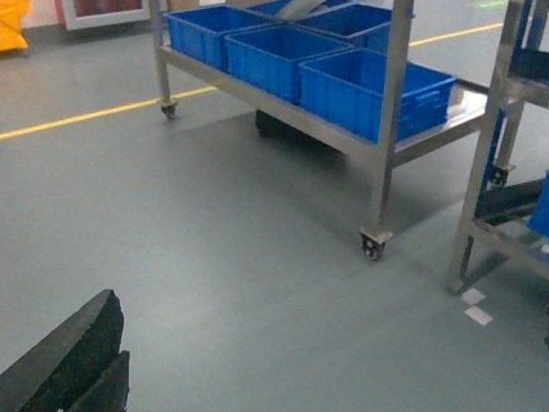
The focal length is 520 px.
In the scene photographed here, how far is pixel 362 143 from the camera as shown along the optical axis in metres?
1.55

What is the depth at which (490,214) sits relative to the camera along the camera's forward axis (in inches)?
57.30

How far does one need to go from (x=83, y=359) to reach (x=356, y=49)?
6.257 feet

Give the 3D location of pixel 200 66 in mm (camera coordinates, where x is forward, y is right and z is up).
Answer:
(2193, -310, 590)

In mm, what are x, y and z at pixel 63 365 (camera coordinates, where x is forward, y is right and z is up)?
(80, -32, -24)

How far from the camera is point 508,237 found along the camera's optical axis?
4.412 feet

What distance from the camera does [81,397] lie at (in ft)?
0.28

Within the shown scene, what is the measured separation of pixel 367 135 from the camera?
1575 mm

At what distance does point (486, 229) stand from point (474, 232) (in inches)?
1.31

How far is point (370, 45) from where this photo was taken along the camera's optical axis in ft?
6.96

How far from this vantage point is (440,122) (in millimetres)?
1646

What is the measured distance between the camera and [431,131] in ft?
5.29

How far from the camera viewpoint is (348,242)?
174.6cm

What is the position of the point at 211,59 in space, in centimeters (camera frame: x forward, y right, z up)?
(215.0, -25.6, 60.6)

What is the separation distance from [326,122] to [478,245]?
0.65 m
